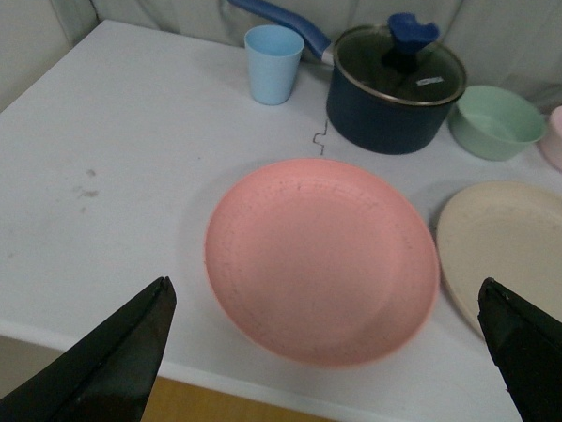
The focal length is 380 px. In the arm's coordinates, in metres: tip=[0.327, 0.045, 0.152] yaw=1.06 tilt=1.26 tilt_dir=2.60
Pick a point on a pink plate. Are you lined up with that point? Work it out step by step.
Pink plate: pixel (320, 260)
Where the gripper would land if it went straight down: below the image
Offset right in the image ~ 0.056 m
Offset up in the image ~ 0.158 m
Image right, in the arm's axes = (cos(yaw), sin(yaw)) = (cos(1.06), sin(1.06)) = (0.489, 0.872)
Image up, in the arm's axes = (-sin(yaw), cos(yaw)) = (-0.872, 0.489)
Move = offset right * image right + offset up * image up = 0.056 * (0.489, 0.872) + 0.158 * (-0.872, 0.489) = (-0.110, 0.126) m
New position = tip + move = (0.327, 0.045) + (-0.110, 0.126) = (0.217, 0.171) m
Length of the move = sqrt((-0.110)**2 + 0.126**2) = 0.167 m
Lined up (within 0.02 m)? 0.167 >= 0.02, so no
